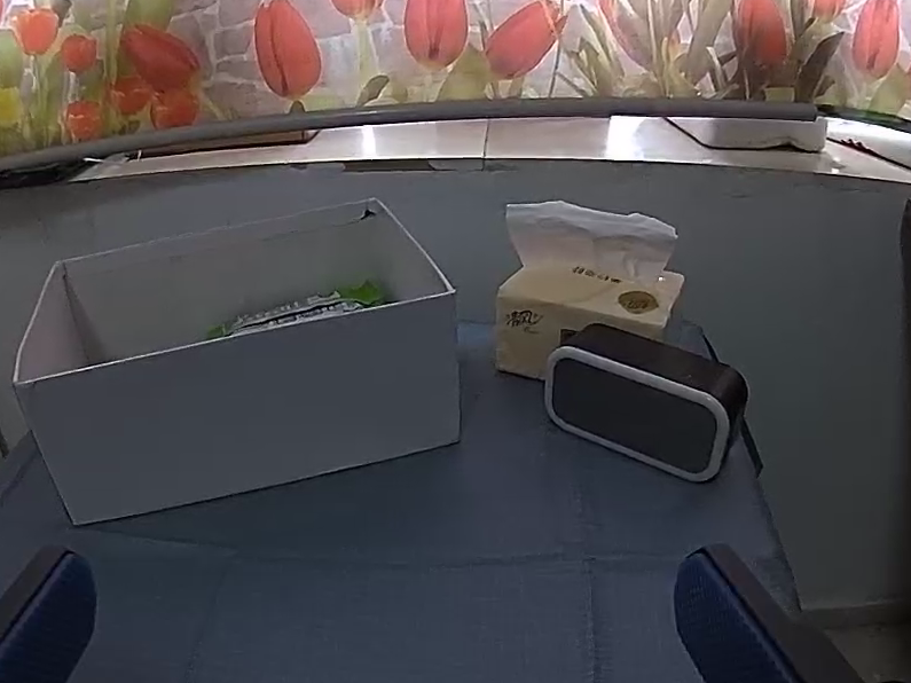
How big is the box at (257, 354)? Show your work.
Physical size ≈ 28.0 cm
Edges: (20, 403), (454, 314)
Apparent size = √((454 - 20)² + (403 - 314)²) = 443 px
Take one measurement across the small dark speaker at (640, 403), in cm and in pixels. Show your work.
Physical size ≈ 8.0 cm
Edges: (621, 453), (664, 344)
Apparent size = √((664 - 621)² + (453 - 344)²) = 117 px
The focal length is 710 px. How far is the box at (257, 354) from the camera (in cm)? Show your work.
Depth = focal length × physical size / apparent size = 710 × 28.0 / 443 = 44.9 cm
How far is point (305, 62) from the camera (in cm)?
63.3
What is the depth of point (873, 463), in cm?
74.5
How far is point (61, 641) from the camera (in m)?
0.093
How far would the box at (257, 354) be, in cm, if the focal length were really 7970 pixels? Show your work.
Depth = focal length × physical size / apparent size = 7970 × 28.0 / 443 = 503.7 cm
